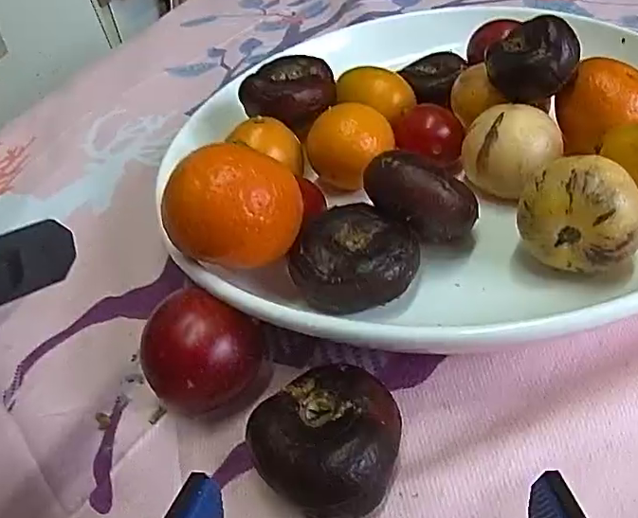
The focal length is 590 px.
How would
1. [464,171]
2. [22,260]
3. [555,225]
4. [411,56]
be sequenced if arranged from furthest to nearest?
[411,56], [464,171], [555,225], [22,260]

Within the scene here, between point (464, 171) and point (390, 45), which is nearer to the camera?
point (464, 171)

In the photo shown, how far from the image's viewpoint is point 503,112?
0.21 meters

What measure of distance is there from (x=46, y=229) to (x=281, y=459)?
0.305ft

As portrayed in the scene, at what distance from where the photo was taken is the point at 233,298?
6.82 inches

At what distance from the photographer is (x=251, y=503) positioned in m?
0.16

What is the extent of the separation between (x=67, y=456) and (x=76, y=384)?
34 mm

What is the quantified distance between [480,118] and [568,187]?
0.204ft

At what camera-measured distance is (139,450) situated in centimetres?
18.1

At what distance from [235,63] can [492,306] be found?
1.063ft

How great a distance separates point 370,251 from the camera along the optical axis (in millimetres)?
184

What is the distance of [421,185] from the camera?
18.5 centimetres

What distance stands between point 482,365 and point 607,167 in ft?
0.24

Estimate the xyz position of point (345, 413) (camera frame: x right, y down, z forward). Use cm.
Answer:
(0.7, 4.1, 15.1)

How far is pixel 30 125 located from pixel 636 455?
0.48m

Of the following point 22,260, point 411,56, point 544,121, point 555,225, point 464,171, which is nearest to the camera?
point 22,260

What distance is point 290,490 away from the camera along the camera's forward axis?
0.14 meters

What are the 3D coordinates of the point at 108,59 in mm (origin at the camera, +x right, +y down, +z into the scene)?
(-207, -199, 525)

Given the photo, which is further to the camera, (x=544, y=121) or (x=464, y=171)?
(x=464, y=171)

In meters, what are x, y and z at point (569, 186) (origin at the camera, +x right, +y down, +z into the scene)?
(0.075, -0.024, 0.164)

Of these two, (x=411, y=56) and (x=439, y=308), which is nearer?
(x=439, y=308)

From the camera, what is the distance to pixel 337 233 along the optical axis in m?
0.19

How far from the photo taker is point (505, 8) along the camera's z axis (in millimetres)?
311
